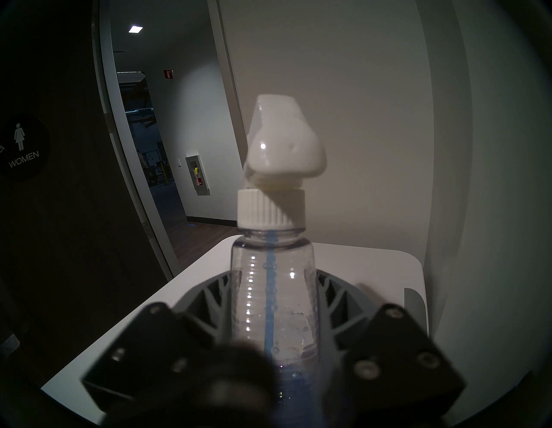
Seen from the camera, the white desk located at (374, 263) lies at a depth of 388 millimetres.
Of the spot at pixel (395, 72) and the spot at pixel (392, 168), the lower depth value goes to the spot at pixel (395, 72).
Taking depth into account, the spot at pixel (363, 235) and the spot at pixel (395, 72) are 347 millimetres apart.
